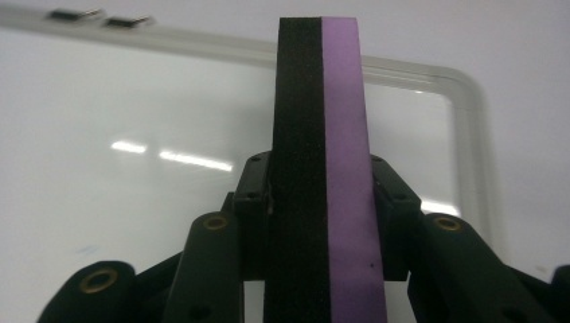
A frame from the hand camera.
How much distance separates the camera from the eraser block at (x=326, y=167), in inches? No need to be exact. 3 in.
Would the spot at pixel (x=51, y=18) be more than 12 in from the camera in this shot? No.
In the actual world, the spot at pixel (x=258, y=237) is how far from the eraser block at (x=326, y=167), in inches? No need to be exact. 1 in.
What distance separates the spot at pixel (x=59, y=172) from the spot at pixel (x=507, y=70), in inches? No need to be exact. 10 in.
